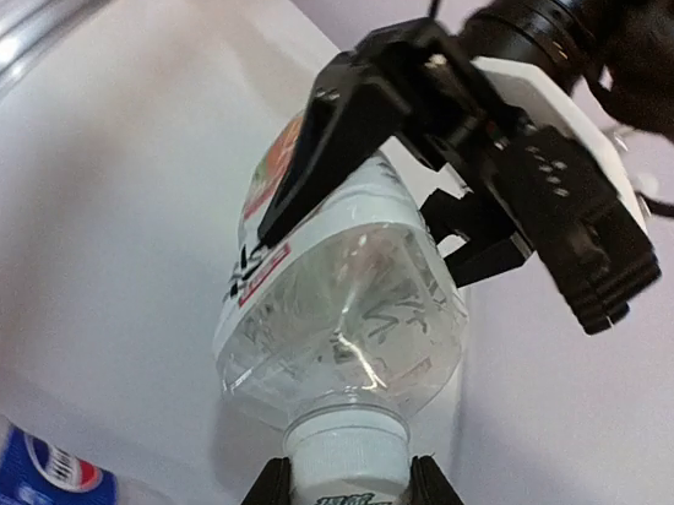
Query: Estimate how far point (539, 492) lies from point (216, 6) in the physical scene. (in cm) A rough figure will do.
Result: 80 cm
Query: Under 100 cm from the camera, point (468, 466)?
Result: Yes
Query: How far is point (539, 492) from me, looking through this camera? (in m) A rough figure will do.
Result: 0.48 m
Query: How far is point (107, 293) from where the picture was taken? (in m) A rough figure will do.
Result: 0.29 m
